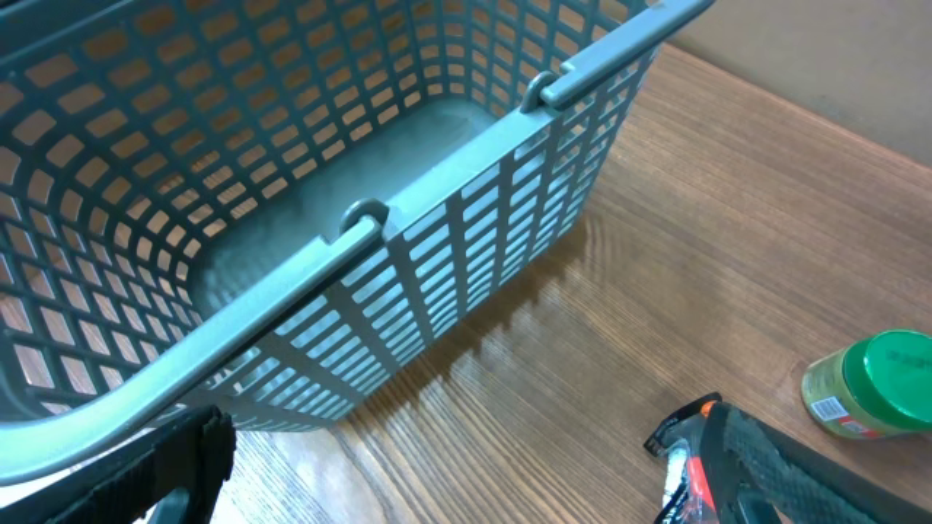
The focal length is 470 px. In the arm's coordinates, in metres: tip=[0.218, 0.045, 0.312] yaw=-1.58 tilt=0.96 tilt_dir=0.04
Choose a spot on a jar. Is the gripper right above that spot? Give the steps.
Jar: at (868, 383)
Going straight down, the gripper lands at: (487, 499)
Offset right in the image: about 0.265 m
Offset up in the image: about 0.070 m
Image right, in the arm's axes = (cos(yaw), sin(yaw)) = (cos(-1.58), sin(-1.58)) = (-0.009, -1.000)
Image up, in the arm's axes = (-sin(yaw), cos(yaw)) = (1.000, -0.009)
Move = offset right * image right + offset up * image up = 0.265 * (-0.009, -1.000) + 0.070 * (1.000, -0.009) = (0.068, -0.266) m
Target = tip + move = (0.218, 0.045) + (0.068, -0.266) = (0.286, -0.221) m
Distance to move = sqrt(0.068^2 + (-0.266)^2) = 0.275 m
Lined up (within 0.02 m)? 0.275 >= 0.02, so no
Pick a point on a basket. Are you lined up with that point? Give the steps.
Basket: at (296, 168)
Going straight down, the gripper lands at: (487, 499)
Offset right in the image: about -0.193 m
Offset up in the image: about 0.300 m
Image right, in the arm's axes = (cos(yaw), sin(yaw)) = (cos(-1.58), sin(-1.58)) = (-0.009, -1.000)
Image up, in the arm's axes = (-sin(yaw), cos(yaw)) = (1.000, -0.009)
Move = offset right * image right + offset up * image up = -0.193 * (-0.009, -1.000) + 0.300 * (1.000, -0.009) = (0.302, 0.190) m
Target = tip + move = (0.218, 0.045) + (0.302, 0.190) = (0.520, 0.235) m
Distance to move = sqrt(0.302^2 + 0.190^2) = 0.357 m
Lined up (within 0.02 m)? 0.357 >= 0.02, so no
